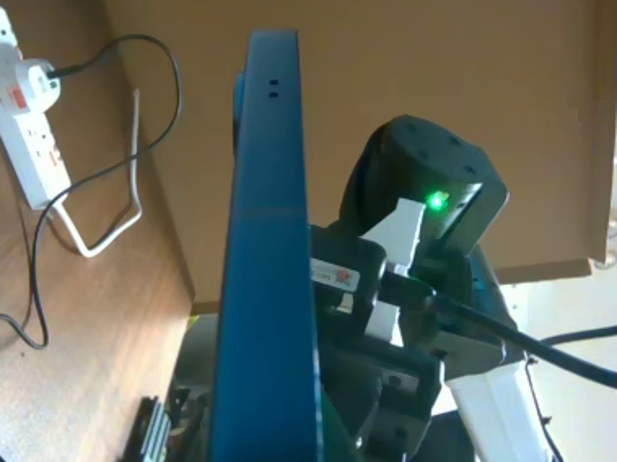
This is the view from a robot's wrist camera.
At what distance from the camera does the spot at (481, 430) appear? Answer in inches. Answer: 16.5 in
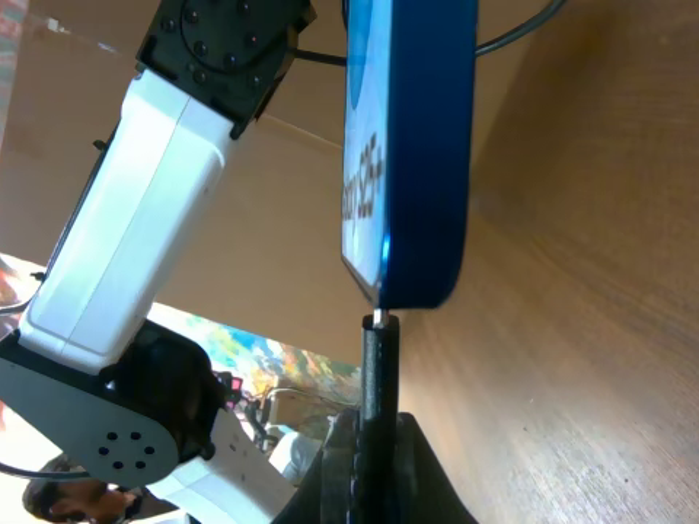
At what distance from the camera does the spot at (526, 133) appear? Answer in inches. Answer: 27.1 in
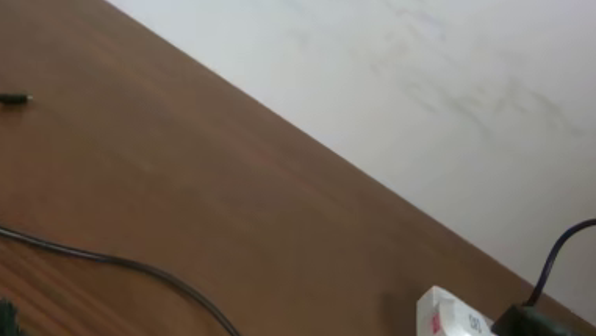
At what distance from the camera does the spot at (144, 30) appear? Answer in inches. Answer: 24.0 in
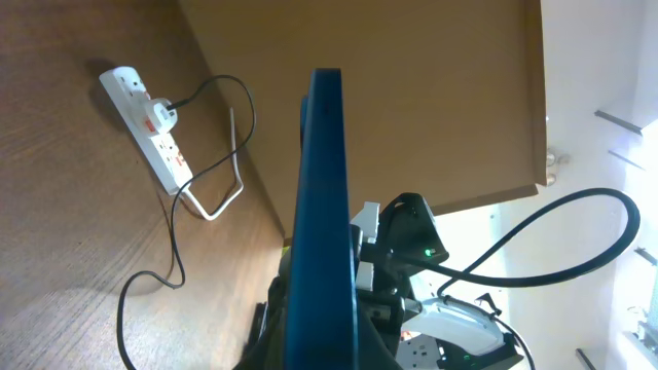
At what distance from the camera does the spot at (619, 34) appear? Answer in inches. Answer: 88.6 in
